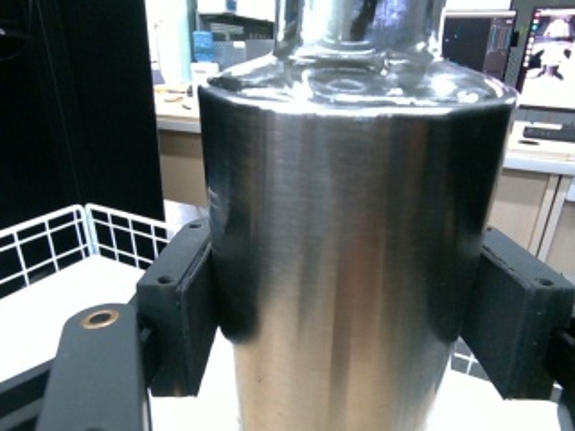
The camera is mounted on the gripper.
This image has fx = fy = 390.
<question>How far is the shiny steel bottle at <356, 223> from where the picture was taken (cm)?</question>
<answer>5.5</answer>
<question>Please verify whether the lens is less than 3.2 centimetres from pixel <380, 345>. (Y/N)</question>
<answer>N</answer>
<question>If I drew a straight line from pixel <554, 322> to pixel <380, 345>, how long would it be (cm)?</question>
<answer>3.1</answer>
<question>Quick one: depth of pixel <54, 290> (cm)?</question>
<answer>32.3</answer>
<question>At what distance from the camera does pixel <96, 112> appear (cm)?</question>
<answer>132.0</answer>
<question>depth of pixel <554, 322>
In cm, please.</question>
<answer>6.7</answer>
